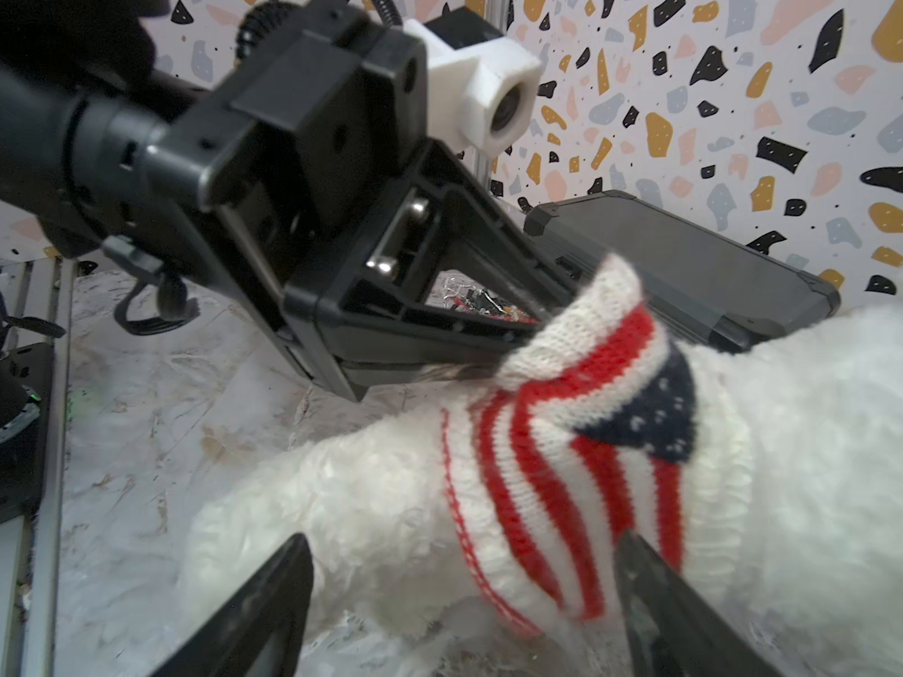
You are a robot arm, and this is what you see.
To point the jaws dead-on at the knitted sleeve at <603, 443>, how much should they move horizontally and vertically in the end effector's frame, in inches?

1.4 in right / 0.8 in up

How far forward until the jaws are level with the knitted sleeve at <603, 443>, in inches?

0.5 in

